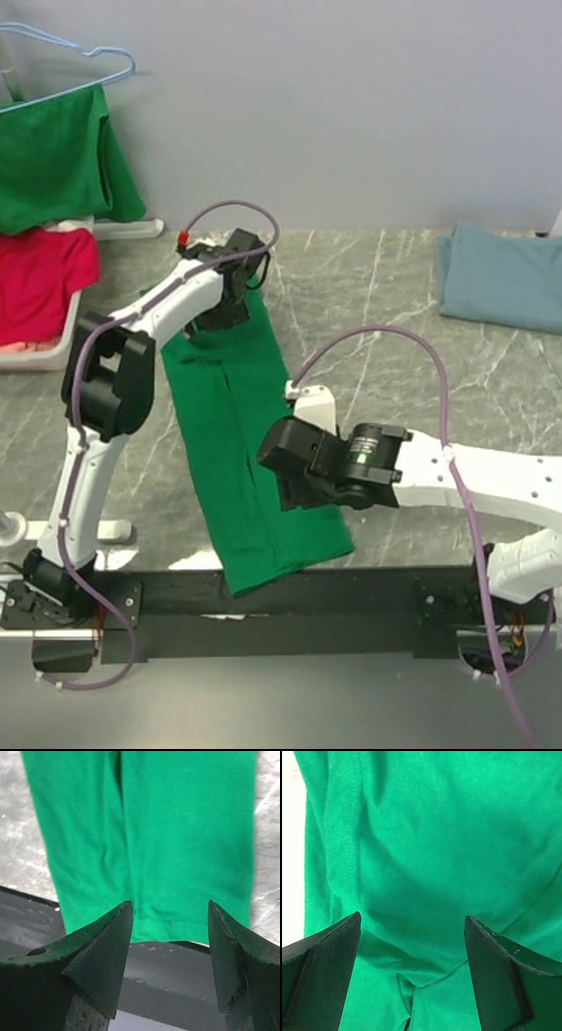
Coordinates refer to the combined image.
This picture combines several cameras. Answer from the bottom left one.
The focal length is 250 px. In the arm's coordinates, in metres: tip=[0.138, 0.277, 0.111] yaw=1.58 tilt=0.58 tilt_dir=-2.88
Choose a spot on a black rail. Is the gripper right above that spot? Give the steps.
Black rail: pixel (8, 910)
Going straight down, the gripper lands at: (189, 865)
Error right in the image ≈ -0.212 m
Error up in the image ≈ -0.063 m
Image right, in the arm's axes = (cos(yaw), sin(yaw)) = (cos(1.58), sin(1.58)) = (-0.009, 1.000)
Image up, in the arm's axes = (-sin(yaw), cos(yaw)) = (-1.000, -0.009)
Move = error right × image right + error up × image up = -0.212 × (-0.009, 1.000) + (-0.063) × (-1.000, -0.009) = (0.065, -0.211) m
Goal = tip + move = (0.138, 0.277) + (0.065, -0.211) = (0.203, 0.066) m
Length of the move = √(0.065² + (-0.211)²) = 0.221 m
Lined up (within 0.02 m)? 0.221 ≥ 0.02, so no
